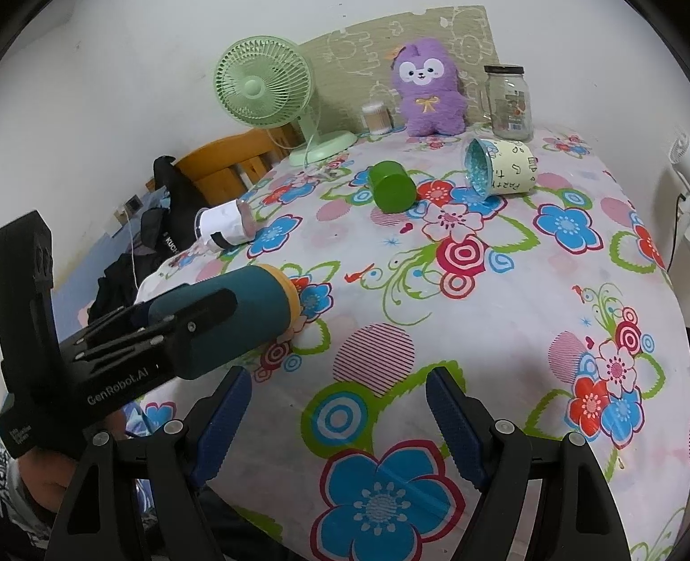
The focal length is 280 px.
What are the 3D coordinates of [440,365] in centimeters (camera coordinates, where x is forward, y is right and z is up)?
(16.9, 6.4, -5.5)

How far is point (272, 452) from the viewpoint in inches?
6.23

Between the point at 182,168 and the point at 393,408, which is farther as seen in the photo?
the point at 182,168

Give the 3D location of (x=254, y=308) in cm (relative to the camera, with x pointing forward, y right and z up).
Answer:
(18.6, -6.4, -1.9)

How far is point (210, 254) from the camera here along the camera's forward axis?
41.5 centimetres

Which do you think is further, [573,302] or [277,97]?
[277,97]

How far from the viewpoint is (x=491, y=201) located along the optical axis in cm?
27.4

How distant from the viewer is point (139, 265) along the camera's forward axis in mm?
906

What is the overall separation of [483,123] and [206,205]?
1048mm

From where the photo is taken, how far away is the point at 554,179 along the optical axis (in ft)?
0.883

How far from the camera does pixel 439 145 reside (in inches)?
17.11

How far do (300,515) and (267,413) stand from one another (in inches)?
3.20

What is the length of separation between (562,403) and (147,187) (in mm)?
1687

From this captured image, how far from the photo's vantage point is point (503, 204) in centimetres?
26.3

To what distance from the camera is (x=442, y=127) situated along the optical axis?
0.456 metres

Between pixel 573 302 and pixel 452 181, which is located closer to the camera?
pixel 573 302

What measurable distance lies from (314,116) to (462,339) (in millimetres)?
615

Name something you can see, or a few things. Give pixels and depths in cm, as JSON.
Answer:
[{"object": "flowered tablecloth", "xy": [497, 314], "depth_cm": 17.9}]
